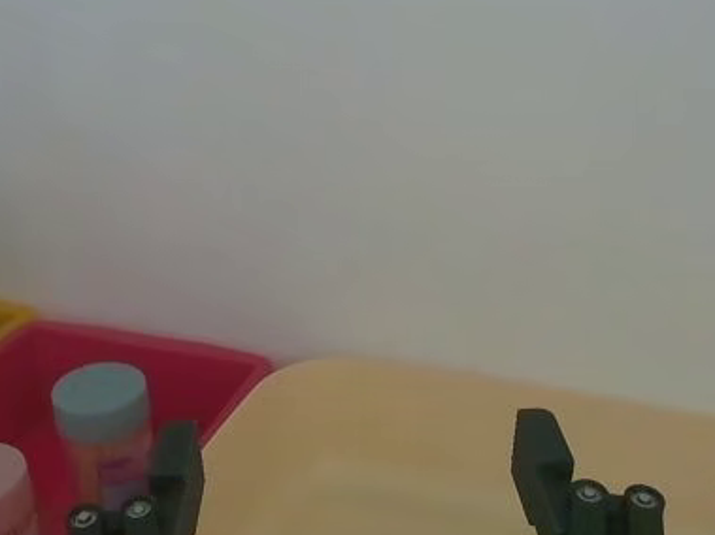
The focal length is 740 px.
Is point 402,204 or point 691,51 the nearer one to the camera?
point 691,51

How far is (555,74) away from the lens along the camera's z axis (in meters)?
0.356

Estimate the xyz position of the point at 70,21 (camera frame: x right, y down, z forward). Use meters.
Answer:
(-0.165, -0.141, 0.423)

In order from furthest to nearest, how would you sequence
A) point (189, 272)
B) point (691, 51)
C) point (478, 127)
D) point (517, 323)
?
point (189, 272)
point (517, 323)
point (478, 127)
point (691, 51)

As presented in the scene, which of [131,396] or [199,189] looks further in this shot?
[199,189]

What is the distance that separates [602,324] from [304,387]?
168 mm

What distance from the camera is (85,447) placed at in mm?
375

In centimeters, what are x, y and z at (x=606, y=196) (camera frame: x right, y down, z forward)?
(12.2, -3.5, 37.2)

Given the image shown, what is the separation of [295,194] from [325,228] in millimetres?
26

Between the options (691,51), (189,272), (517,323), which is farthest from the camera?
(189,272)

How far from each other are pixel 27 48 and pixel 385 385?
291 millimetres

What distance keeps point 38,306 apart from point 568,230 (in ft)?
1.164

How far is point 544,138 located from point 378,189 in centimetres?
9.1

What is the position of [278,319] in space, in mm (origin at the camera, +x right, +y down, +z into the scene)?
(-49, 32, 456)

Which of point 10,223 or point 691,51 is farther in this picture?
point 10,223

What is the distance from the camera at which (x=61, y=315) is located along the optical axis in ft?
1.653

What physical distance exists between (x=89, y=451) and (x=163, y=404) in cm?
9.2

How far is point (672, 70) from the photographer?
1.114 feet

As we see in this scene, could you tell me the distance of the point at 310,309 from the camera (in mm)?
447

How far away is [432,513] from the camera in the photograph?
41.8cm

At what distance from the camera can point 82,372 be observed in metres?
0.397

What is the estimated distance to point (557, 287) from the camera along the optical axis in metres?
0.399

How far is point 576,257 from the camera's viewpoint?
38.9 centimetres
